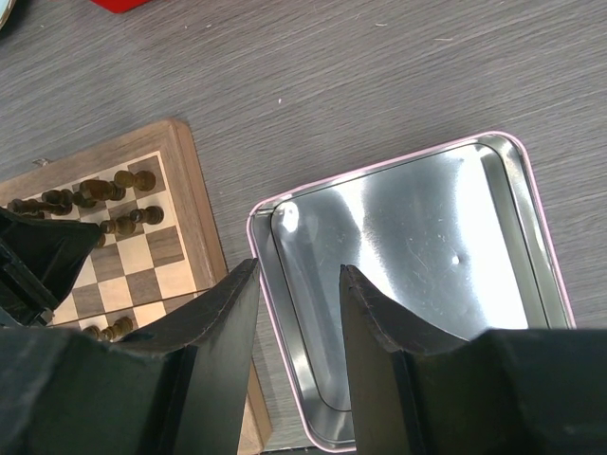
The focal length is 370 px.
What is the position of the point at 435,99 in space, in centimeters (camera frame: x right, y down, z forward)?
(9.7, -9.5, 27.4)

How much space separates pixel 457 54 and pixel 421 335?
0.256m

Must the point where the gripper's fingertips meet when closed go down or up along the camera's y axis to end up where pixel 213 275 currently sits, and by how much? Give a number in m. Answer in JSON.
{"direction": "down", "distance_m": 0.021}

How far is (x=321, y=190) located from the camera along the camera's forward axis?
297 mm

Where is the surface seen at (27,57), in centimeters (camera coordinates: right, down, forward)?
(-26.9, -16.5, 35.7)

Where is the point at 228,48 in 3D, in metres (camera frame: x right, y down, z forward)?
(-0.064, -0.149, 0.309)

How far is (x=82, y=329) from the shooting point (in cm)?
32.6

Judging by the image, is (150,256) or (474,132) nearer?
(474,132)

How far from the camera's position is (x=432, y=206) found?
0.278m

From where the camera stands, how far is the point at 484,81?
265mm

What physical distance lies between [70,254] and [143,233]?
0.055m

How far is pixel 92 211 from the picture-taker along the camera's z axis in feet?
1.059

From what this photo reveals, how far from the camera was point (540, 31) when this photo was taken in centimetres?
25.5

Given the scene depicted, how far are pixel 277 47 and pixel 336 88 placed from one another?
6.0cm

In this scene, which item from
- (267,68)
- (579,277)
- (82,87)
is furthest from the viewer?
(82,87)

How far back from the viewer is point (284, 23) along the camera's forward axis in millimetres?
297

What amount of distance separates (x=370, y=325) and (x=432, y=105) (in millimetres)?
234

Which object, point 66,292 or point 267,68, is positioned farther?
point 267,68

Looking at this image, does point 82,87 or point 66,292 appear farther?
point 82,87

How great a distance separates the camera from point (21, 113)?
1.195 feet

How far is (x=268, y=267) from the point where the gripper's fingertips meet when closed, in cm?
14.0

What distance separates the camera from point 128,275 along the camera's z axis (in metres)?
0.318

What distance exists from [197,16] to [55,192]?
0.613ft

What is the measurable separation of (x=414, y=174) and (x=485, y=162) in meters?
0.050

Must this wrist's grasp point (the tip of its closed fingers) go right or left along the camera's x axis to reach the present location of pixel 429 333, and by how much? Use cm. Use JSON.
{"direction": "right", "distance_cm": 3.0}

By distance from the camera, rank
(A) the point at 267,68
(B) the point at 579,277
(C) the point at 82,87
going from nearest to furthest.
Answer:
(B) the point at 579,277, (A) the point at 267,68, (C) the point at 82,87

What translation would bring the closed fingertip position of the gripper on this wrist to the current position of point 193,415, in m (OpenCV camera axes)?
(-0.017, 0.015, -0.085)
